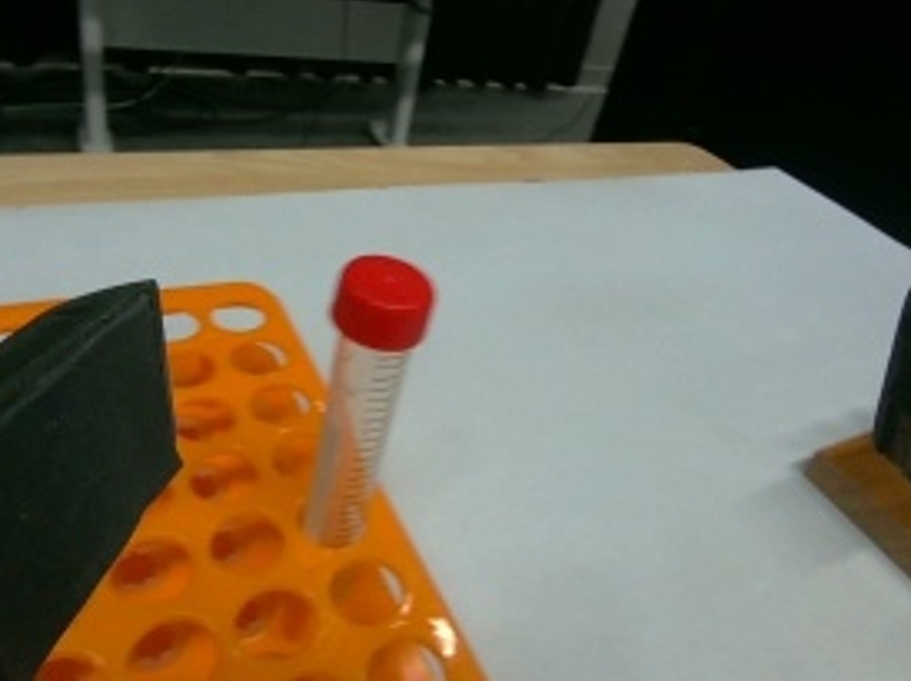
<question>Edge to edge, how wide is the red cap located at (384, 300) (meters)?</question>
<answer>0.019m</answer>
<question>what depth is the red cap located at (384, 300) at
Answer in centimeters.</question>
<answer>14.6cm</answer>
